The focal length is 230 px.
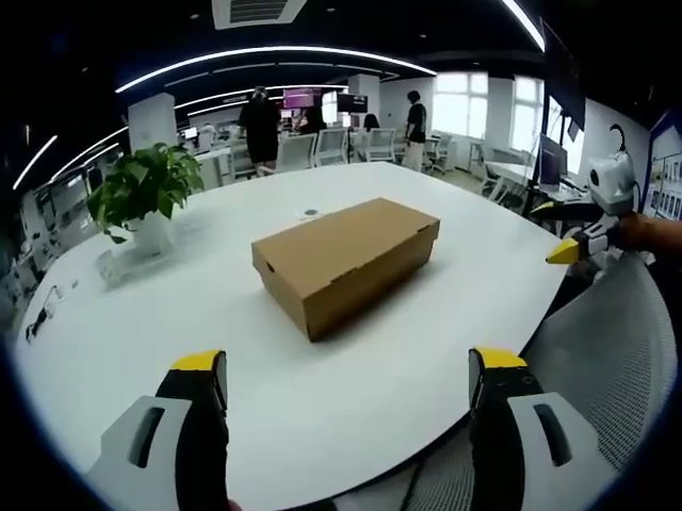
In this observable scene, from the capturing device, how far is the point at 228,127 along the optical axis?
523.8 centimetres

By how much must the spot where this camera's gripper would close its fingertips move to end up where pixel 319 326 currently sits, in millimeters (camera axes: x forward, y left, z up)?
(155, 36, -44)

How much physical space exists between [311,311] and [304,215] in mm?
421

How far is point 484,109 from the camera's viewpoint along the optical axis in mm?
3582

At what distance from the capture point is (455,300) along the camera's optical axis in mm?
347

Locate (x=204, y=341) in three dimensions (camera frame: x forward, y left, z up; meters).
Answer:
(0.271, 0.220, -0.133)

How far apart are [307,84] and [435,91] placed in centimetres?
370.2

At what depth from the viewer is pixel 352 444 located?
0.566ft

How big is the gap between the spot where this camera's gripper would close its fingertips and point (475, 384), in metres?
0.077

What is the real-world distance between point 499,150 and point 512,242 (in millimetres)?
4588

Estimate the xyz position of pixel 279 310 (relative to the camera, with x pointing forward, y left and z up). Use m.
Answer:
(0.335, 0.109, -0.090)

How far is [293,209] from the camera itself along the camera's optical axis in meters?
0.668

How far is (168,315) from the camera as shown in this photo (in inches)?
11.82

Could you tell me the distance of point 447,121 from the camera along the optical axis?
4.484 meters

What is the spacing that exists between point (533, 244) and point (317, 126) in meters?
2.910

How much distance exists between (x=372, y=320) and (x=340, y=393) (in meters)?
0.122

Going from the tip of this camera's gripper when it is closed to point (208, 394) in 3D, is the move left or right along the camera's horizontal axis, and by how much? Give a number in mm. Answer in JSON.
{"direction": "left", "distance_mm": 52}

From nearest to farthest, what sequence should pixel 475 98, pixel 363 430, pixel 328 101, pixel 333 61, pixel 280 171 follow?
pixel 363 430 → pixel 280 171 → pixel 475 98 → pixel 333 61 → pixel 328 101

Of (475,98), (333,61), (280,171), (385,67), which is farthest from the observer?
(385,67)

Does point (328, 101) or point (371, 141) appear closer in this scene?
point (371, 141)

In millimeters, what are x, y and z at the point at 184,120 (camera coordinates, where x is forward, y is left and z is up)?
(4342, 4747, 3833)

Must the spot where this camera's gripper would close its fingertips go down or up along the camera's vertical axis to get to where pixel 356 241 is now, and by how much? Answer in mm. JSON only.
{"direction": "up", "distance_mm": 68}

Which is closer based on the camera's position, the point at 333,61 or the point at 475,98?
the point at 475,98

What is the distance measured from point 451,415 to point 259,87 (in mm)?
3279

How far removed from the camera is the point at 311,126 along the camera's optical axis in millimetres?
2647

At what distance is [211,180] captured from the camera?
2.591 metres

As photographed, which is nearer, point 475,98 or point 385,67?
point 475,98
